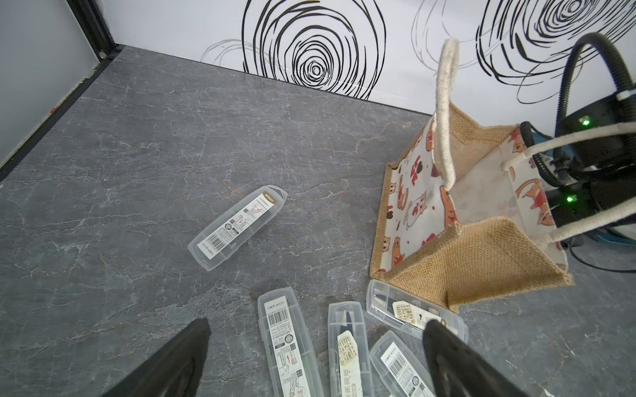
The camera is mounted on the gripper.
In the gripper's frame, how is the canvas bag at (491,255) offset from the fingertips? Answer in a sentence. The hand-frame displacement from the fingertips to the canvas bag at (491,255) is 7.4 inches to the right, 2.7 inches down and 4.9 inches forward.
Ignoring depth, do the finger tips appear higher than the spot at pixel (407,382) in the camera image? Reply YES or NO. YES.
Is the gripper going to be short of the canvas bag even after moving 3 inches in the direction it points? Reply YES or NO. YES
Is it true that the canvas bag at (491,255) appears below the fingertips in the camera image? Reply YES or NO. NO.
